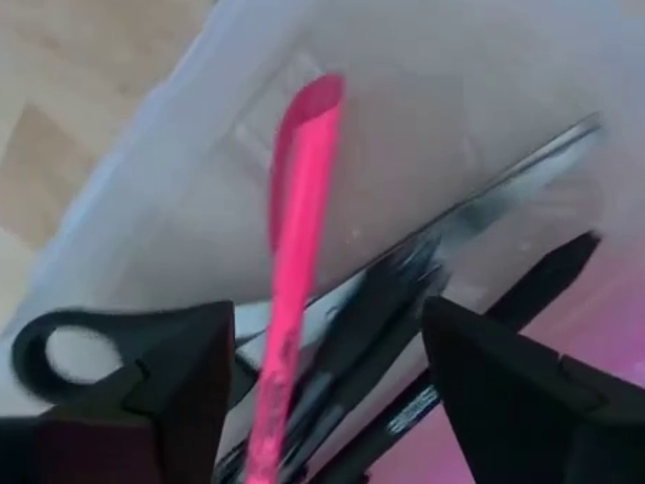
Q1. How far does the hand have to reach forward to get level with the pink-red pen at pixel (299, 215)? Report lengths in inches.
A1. 0.8

